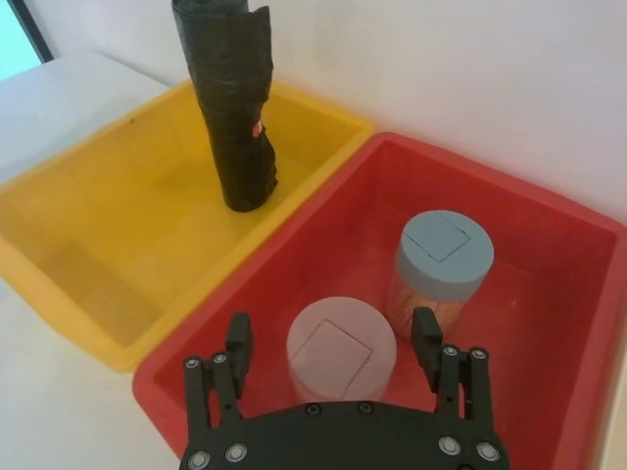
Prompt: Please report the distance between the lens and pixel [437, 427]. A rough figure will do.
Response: roughly 10 centimeters

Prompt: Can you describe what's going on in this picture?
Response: A yellow bin and a red bin sit side by side on a pale surface next to a white wall. Two round-lidded containers stand in the red bin, and a tall black wrapped object is at the yellow one. A dark gripper reaches in from the bottom of the view.

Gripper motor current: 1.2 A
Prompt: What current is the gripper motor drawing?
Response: The gripper motor is drawing 1.2 A.

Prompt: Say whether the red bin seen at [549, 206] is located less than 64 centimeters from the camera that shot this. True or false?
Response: true

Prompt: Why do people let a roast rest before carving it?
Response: Resting helps the meat hold on to its juices when it is cut.

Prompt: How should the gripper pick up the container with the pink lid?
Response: Close the fingers gently around its sides and lift it straight up, clear of the bin walls.

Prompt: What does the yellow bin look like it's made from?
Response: Probably plastic

